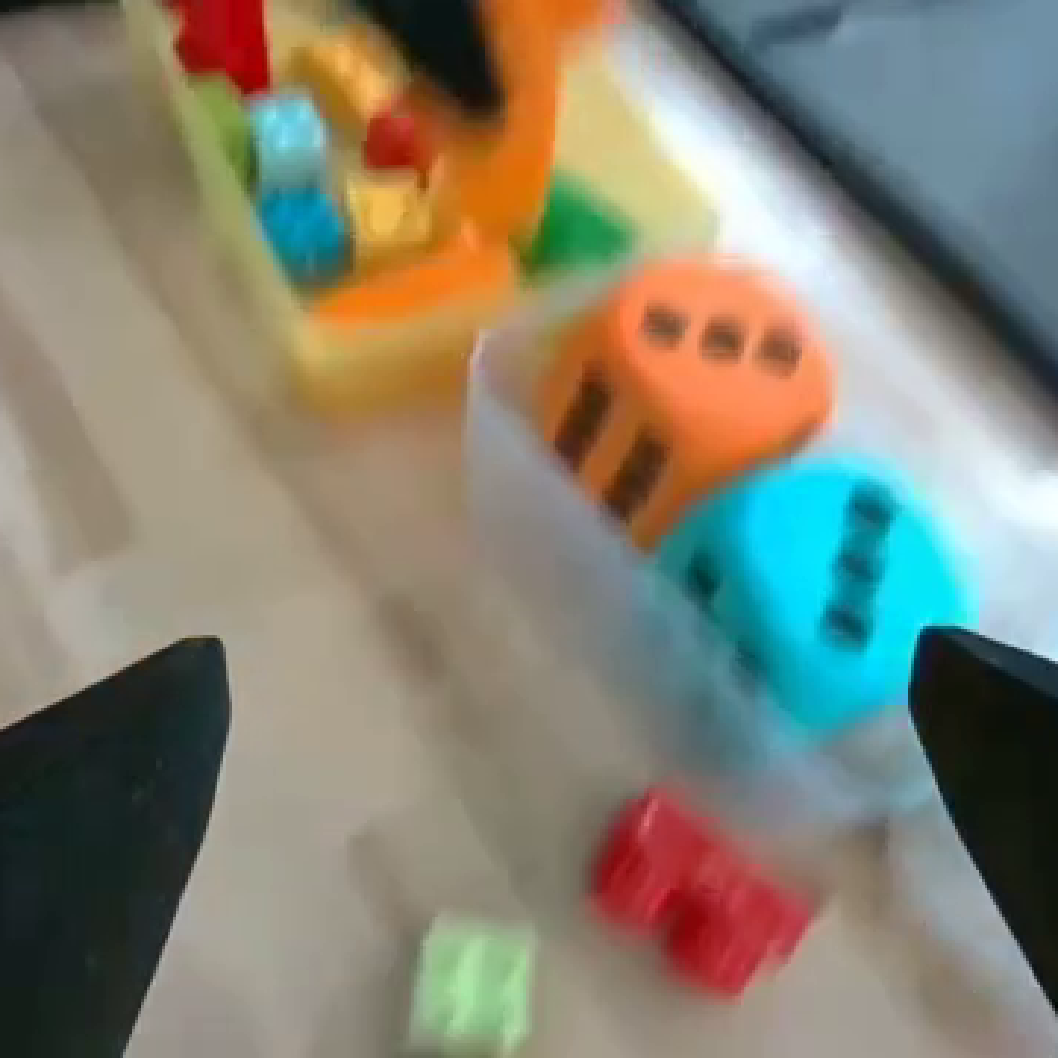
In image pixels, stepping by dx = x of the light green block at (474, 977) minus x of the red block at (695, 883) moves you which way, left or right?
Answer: left
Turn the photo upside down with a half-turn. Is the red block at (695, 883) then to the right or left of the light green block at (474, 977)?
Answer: left
